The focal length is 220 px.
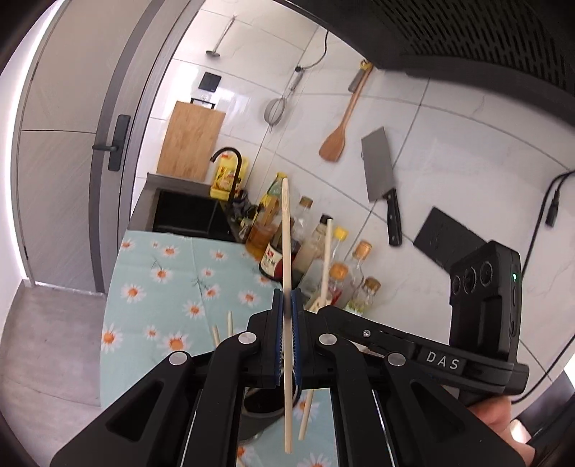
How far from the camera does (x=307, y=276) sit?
566 mm

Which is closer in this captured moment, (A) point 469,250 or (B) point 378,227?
(A) point 469,250

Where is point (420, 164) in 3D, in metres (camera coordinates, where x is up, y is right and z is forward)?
(0.163, 0.281, 0.396)

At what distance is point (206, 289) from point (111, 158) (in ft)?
2.872

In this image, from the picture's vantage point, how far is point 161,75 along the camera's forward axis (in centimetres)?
67.2

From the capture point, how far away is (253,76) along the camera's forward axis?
2.801ft

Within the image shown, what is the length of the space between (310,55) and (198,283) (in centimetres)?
111.5

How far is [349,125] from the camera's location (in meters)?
0.578

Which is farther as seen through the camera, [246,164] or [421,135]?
[246,164]

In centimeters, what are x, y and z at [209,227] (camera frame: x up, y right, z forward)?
(6.5, -41.5, 110.7)

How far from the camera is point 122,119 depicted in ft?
2.284

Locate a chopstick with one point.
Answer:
(286, 230)

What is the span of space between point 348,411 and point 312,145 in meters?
0.773

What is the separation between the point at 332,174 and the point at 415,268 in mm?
365

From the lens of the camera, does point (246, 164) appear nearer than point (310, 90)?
No

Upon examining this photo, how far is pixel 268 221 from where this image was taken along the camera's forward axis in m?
0.699

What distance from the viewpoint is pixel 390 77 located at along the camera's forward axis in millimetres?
451

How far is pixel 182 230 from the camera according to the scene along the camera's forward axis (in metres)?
1.015
